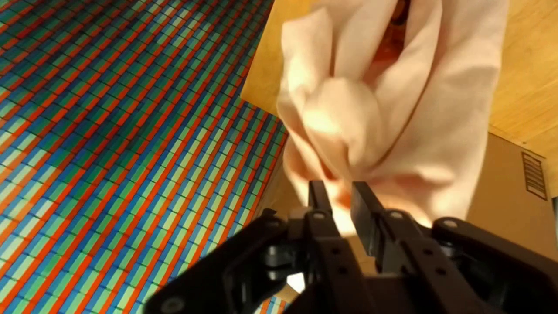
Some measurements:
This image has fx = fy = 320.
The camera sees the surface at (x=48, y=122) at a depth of 75.0 centimetres.
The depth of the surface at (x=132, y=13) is 95.9 centimetres.
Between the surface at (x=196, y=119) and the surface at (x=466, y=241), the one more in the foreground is the surface at (x=466, y=241).
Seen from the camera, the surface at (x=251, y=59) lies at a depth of 105.3 centimetres.
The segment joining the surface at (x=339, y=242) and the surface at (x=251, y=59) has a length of 102.1 centimetres.
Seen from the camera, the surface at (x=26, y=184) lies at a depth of 68.2 centimetres.
